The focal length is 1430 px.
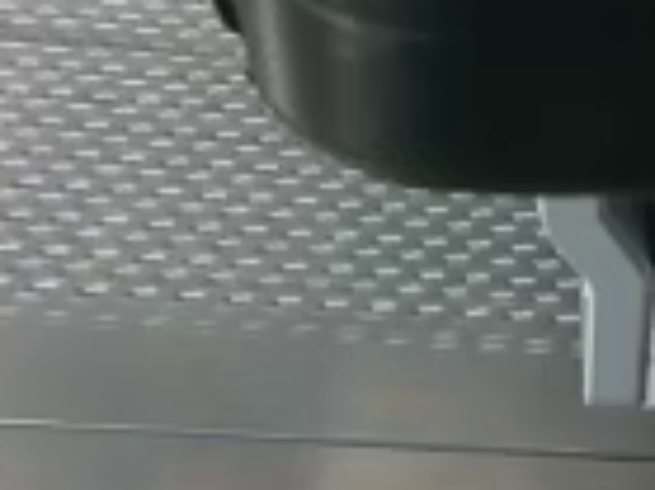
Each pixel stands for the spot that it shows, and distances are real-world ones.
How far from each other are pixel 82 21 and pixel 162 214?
142mm

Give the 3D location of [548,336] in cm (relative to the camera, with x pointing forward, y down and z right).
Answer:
(60.0, 3.9, 9.3)

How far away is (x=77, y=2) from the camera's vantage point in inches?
29.61

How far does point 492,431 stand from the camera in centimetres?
56.7

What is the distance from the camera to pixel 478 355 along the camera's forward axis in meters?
0.594

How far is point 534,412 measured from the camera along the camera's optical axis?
57.3cm

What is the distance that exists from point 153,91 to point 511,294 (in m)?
0.207

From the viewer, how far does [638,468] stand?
0.553 metres

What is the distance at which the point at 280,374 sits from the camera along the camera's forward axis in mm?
589

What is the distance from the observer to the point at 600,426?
56.7 centimetres

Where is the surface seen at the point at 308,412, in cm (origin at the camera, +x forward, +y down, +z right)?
(57.5, 6.7, -0.7)

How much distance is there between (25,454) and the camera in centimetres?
56.3

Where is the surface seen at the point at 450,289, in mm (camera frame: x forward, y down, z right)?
(619, 19, 53)

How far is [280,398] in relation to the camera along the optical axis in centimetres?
58.0
